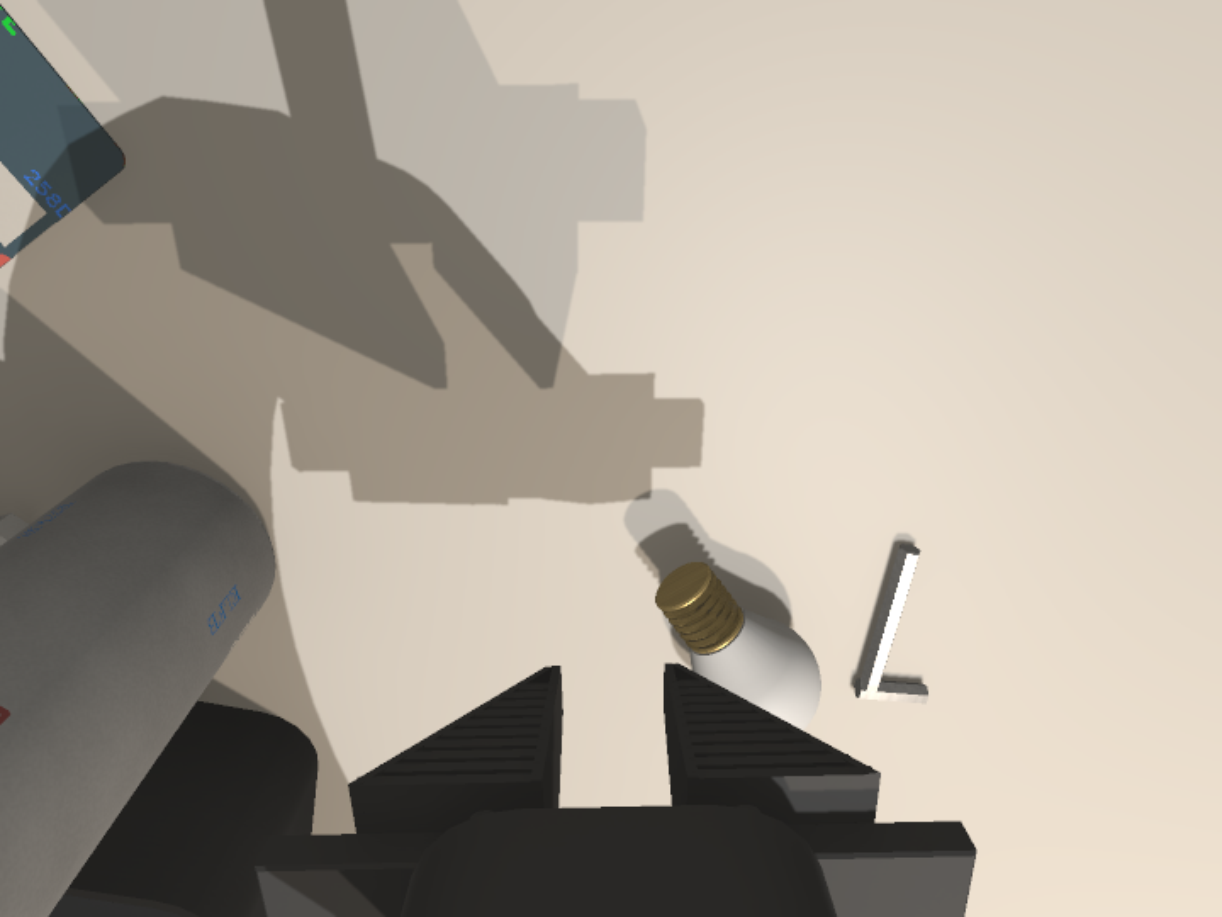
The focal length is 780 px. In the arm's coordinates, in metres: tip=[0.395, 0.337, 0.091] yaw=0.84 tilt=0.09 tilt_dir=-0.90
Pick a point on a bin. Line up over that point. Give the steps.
Bin: pixel (201, 821)
Going straight down, the gripper lands at: (613, 528)
Offset right in the image ~ -0.107 m
Offset up in the image ~ -0.062 m
Image right, in the arm's axes = (cos(yaw), sin(yaw)) = (cos(0.84), sin(0.84)) = (0.667, 0.745)
Image up, in the arm's axes = (-sin(yaw), cos(yaw)) = (-0.745, 0.667)
Move = offset right * image right + offset up * image up = -0.107 * (0.667, 0.745) + (-0.062) * (-0.745, 0.667) = (-0.025, -0.121) m
Target = tip + move = (0.395, 0.337) + (-0.025, -0.121) = (0.370, 0.216) m
Length of the move = sqrt((-0.025)**2 + (-0.121)**2) = 0.124 m
Lined up before moving (within 0.02 m)? 0.124 >= 0.02, so no
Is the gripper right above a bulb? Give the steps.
Bulb: pixel (740, 646)
Going straight down, the gripper lands at: (613, 528)
Offset right in the image ~ 0.031 m
Offset up in the image ~ -0.020 m
Image right, in the arm's axes = (cos(yaw), sin(yaw)) = (cos(0.84), sin(0.84)) = (0.667, 0.745)
Image up, in the arm's axes = (-sin(yaw), cos(yaw)) = (-0.745, 0.667)
Move = offset right * image right + offset up * image up = 0.031 * (0.667, 0.745) + (-0.020) * (-0.745, 0.667) = (0.036, 0.010) m
Target = tip + move = (0.395, 0.337) + (0.036, 0.010) = (0.431, 0.347) m
Length of the move = sqrt(0.036**2 + 0.010**2) = 0.037 m
Lined up (within 0.02 m)? 0.037 >= 0.02, so no
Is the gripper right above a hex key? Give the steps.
Hex key: pixel (886, 635)
Going straight down, the gripper lands at: (613, 528)
Offset right in the image ~ 0.075 m
Offset up in the image ~ -0.033 m
Image right, in the arm's axes = (cos(yaw), sin(yaw)) = (cos(0.84), sin(0.84)) = (0.667, 0.745)
Image up, in the arm's axes = (-sin(yaw), cos(yaw)) = (-0.745, 0.667)
Move = offset right * image right + offset up * image up = 0.075 * (0.667, 0.745) + (-0.033) * (-0.745, 0.667) = (0.075, 0.034) m
Target = tip + move = (0.395, 0.337) + (0.075, 0.034) = (0.470, 0.371) m
Length of the move = sqrt(0.075**2 + 0.034**2) = 0.082 m
Lined up (within 0.02 m)? 0.082 >= 0.02, so no
